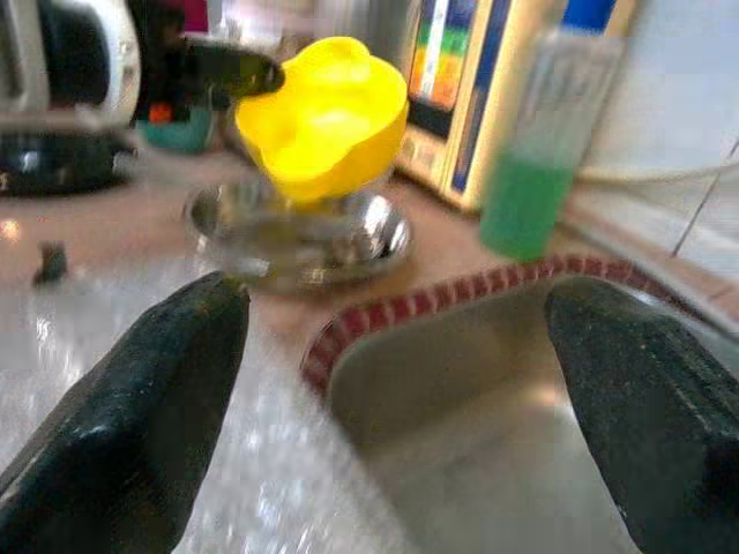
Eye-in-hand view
From the lens, pixel (433, 42) is about 41 centimetres away.
In terms of distance to the camera, between pixel (54, 84) and pixel (243, 298) the larger belongs to pixel (54, 84).
Checking pixel (47, 181) against pixel (308, 481), the one with less depth is pixel (308, 481).
From pixel (445, 411) to pixel (47, 181) it is 38 centimetres.
